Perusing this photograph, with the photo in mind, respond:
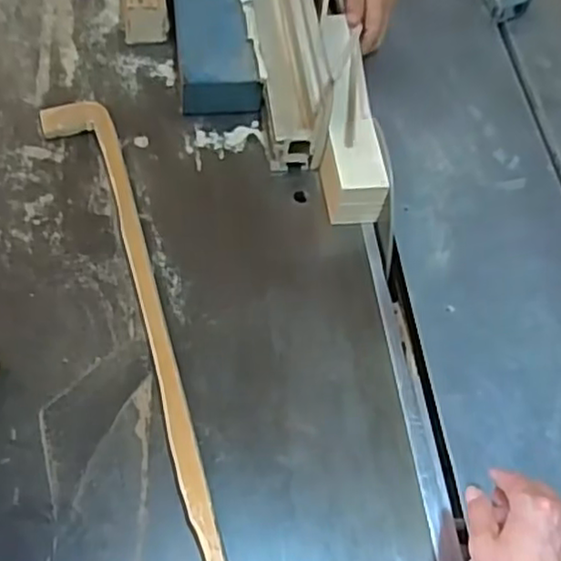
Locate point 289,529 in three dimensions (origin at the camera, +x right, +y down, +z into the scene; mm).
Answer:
(10, 244, 602)

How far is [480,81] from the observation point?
105.2 centimetres

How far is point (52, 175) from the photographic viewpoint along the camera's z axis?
2.759ft

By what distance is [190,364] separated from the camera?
69.1 centimetres

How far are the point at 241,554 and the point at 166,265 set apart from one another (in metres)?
0.354

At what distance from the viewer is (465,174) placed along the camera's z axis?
92.6 centimetres

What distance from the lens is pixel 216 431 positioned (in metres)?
0.647

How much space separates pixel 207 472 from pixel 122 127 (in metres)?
0.506

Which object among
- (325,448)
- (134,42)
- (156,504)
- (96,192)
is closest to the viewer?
(156,504)

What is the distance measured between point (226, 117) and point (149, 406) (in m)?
0.439

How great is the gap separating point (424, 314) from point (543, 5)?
0.628 meters

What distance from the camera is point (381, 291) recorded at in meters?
0.793

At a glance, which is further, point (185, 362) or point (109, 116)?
point (109, 116)

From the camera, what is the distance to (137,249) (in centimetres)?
76.9

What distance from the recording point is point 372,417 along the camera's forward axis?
68.4 centimetres

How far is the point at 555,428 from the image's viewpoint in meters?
0.707

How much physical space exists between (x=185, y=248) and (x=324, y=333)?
0.656ft

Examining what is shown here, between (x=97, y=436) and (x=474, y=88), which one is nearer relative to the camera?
(x=97, y=436)

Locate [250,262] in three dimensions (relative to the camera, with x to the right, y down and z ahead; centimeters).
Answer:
(-3.8, -1.8, 80.0)

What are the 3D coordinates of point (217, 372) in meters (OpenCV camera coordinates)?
(-0.069, 0.100, 0.692)

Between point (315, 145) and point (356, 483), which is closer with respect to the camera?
point (356, 483)

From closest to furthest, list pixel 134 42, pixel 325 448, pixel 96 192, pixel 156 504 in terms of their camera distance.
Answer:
pixel 156 504 → pixel 325 448 → pixel 96 192 → pixel 134 42

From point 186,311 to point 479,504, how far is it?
1.214 feet
